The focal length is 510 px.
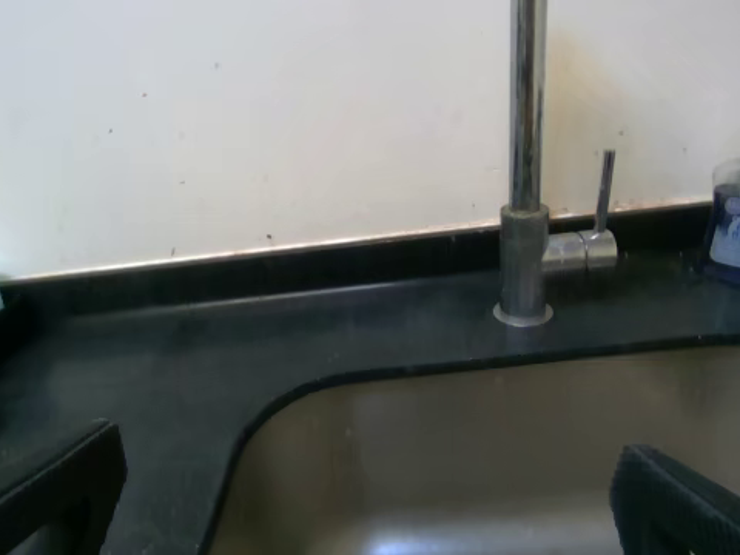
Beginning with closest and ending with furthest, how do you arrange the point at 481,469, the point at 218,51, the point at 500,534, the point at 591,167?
the point at 500,534
the point at 481,469
the point at 218,51
the point at 591,167

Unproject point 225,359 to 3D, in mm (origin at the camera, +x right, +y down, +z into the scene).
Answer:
(-117, 67, 409)

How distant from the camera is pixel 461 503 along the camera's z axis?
34.9 cm

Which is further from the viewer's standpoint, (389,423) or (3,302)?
(3,302)

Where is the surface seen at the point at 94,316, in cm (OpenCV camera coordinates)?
(-27.6, 4.0, 50.3)

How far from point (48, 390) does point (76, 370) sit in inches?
1.08

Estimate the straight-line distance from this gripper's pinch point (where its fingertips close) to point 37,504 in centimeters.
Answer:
5.4

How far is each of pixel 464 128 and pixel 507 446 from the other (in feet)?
0.88

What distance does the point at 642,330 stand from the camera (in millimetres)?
368

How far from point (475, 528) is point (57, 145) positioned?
473mm

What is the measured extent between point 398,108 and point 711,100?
274 mm

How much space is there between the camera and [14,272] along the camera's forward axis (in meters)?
0.51

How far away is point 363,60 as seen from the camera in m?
0.43

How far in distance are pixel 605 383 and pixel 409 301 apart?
170 millimetres

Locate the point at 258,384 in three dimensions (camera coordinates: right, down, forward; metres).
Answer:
(-0.083, 0.079, 0.372)

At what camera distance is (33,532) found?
0.07 meters

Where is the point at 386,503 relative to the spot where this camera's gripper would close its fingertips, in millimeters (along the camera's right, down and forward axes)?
(12, 128, 265)

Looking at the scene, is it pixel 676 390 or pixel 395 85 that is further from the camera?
pixel 395 85

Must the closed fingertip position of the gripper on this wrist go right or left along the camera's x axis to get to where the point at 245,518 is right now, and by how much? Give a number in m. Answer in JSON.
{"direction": "left", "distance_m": 0.074}

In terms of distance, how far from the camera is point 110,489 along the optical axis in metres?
0.09

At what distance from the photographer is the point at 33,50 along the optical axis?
424mm

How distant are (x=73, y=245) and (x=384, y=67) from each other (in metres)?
0.34

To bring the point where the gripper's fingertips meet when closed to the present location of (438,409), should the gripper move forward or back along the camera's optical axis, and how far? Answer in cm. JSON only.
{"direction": "forward", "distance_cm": 26.2}

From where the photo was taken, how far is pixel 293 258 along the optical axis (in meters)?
0.48

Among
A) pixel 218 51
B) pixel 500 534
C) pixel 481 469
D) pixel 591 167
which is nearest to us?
pixel 500 534

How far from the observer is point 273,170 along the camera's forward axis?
0.46m

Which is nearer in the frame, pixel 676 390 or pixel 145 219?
pixel 676 390
